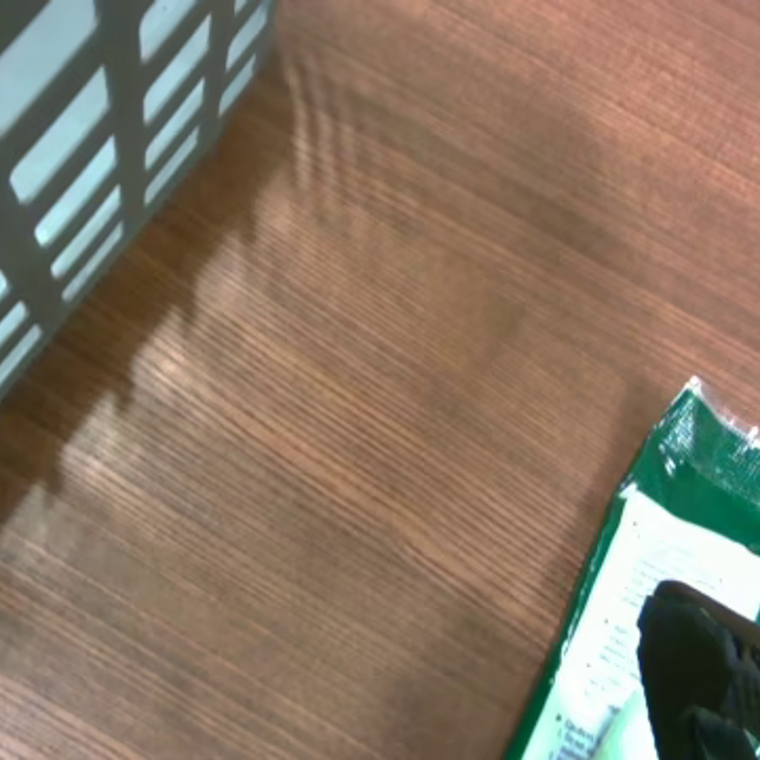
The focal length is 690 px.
Left or right: which way must the jaws travel to line up with the green packet? Return JSON.
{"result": "right"}
What distance along the pointing axis separates the jaws from the green packet (centimeters)? Return JSON.
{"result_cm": 11.7}
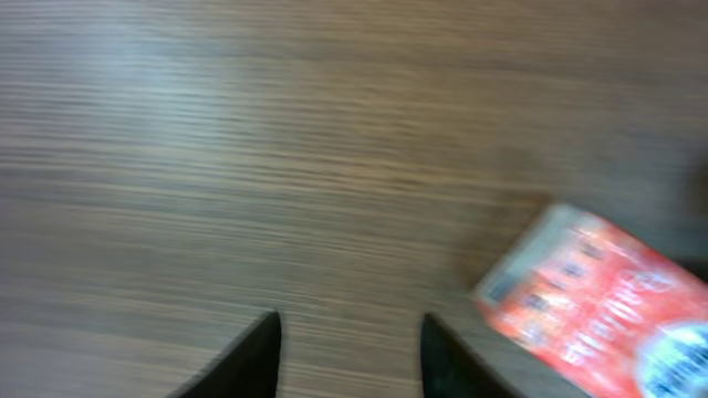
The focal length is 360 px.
Left or right: which way must the jaws travel to line up with the red packet? Return JSON.
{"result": "right"}
What distance along the pointing axis separates the jaws from the red packet (centimeters)? Return JSON.
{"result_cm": 1.6}
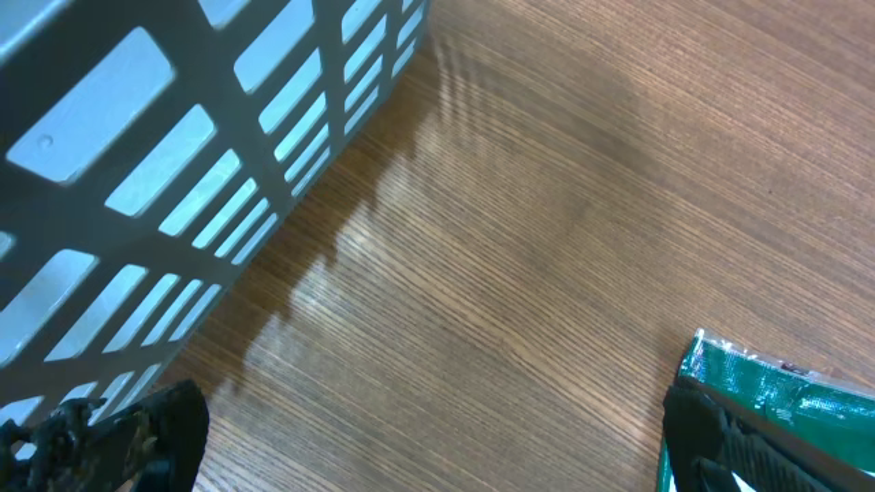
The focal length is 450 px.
Left or right: which way must the jaws travel to line up with the green package? Return JSON.
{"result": "right"}
What distance along the pointing axis separates the jaws from the green package (centimeters)? Return JSON.
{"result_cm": 10.4}
